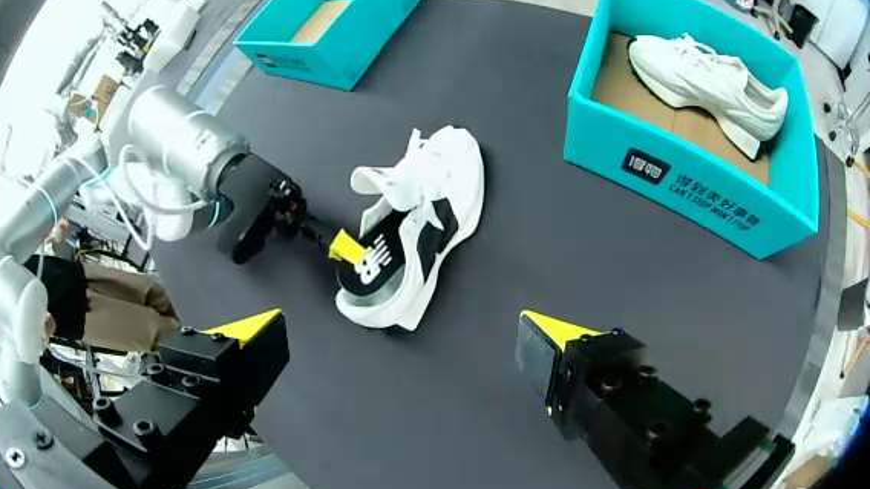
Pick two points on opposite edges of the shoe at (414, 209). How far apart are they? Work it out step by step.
Physical span ≈ 23.0 cm
Edge pixels: (398, 325), (424, 140)
Span in pixels = sqrt((424 - 398)^2 + (325 - 140)^2) = 187 px
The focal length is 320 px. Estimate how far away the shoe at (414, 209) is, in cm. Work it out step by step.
Depth = focal length * physical span / span in pixels = 320 * 23.0 / 187 = 39.4 cm
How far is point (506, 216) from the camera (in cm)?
41.6
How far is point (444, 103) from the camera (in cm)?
52.1
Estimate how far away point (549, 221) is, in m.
0.392
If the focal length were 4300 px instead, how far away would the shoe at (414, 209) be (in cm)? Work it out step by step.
Depth = focal length * physical span / span in pixels = 4300 * 23.0 / 187 = 528.9 cm
